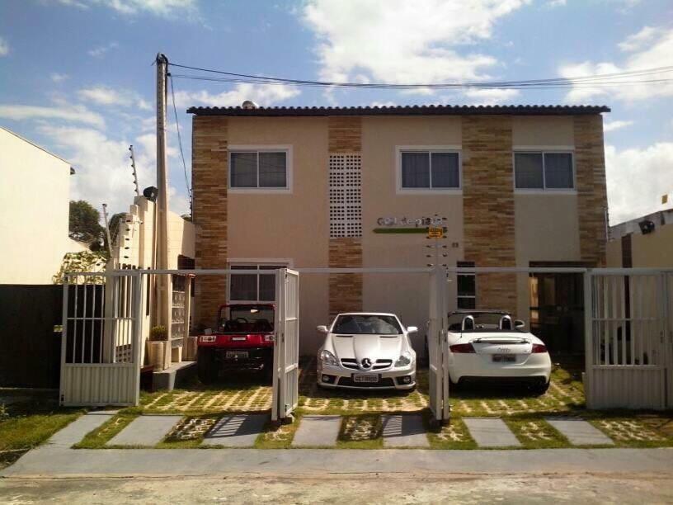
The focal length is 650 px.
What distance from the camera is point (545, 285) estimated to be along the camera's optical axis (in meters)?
16.0

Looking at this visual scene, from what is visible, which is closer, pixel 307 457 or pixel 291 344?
pixel 307 457

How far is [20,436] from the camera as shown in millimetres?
8242

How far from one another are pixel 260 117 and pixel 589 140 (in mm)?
7980

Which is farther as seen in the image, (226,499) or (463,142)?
(463,142)

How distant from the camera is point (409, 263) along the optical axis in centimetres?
1538

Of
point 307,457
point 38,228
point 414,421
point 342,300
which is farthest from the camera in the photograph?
point 342,300

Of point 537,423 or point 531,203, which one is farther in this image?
point 531,203

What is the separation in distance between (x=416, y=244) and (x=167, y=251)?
19.1ft

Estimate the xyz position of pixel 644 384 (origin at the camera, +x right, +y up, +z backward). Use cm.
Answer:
(444, -190, -941)

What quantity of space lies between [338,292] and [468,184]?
4036 mm

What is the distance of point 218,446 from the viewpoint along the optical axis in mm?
7867

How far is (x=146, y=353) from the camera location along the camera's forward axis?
11.7 meters

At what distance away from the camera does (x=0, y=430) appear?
845 centimetres

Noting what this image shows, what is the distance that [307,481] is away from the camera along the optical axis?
6.61m

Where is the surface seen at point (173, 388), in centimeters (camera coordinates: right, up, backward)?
(-283, -236, -1134)

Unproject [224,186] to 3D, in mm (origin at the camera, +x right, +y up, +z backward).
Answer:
(-2695, 1581, -15742)

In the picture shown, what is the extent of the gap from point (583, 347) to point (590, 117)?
555cm

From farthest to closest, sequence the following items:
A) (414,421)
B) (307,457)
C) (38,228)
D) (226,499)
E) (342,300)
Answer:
1. (342,300)
2. (38,228)
3. (414,421)
4. (307,457)
5. (226,499)

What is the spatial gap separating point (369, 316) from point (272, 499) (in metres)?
6.33

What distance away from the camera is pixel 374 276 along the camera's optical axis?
606 inches

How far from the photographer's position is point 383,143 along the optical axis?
15.8 meters

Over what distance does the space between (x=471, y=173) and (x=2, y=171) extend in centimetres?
1003
